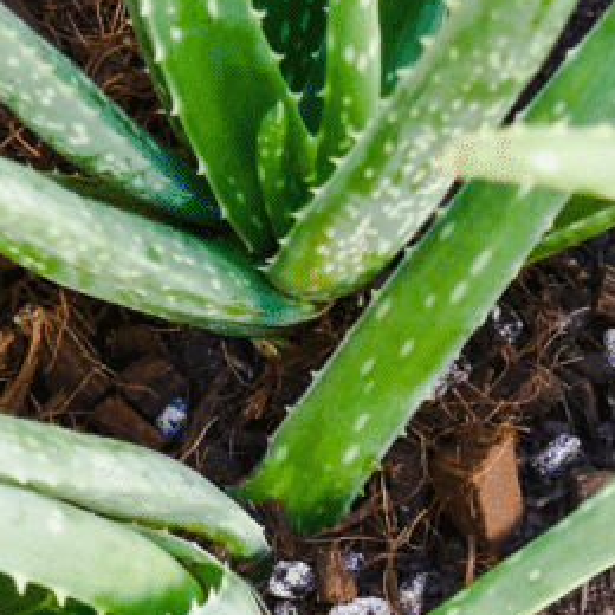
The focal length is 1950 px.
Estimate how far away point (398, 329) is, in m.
0.327
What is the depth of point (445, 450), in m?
0.371
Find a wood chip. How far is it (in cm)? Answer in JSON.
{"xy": [481, 488], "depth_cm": 36.5}
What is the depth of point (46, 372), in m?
0.385
